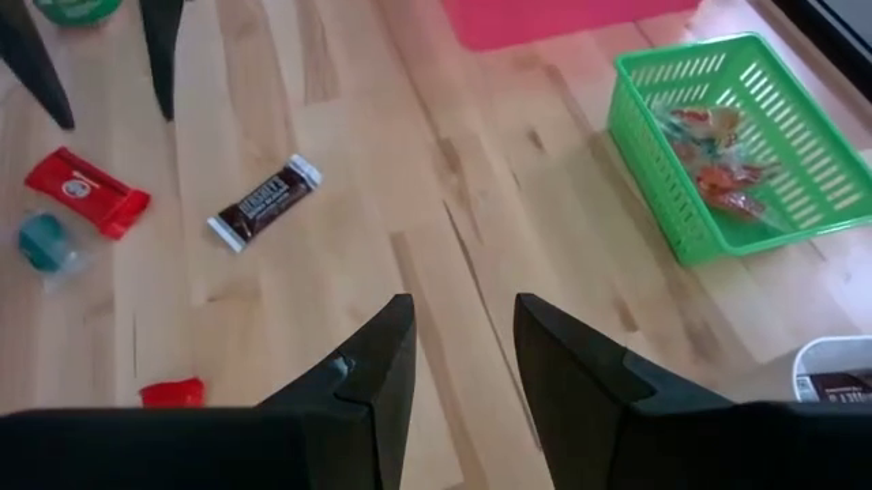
Estimate the true distance between the green basket at (725, 72) and the red wrapper at (64, 177). Answer in a sentence.
=> As the crow flies, the green basket at (725, 72) to the red wrapper at (64, 177) is 478 mm.
What's the actual width across the red wrapper at (64, 177)? Answer in a sentence.
=> The width of the red wrapper at (64, 177) is 31 mm.
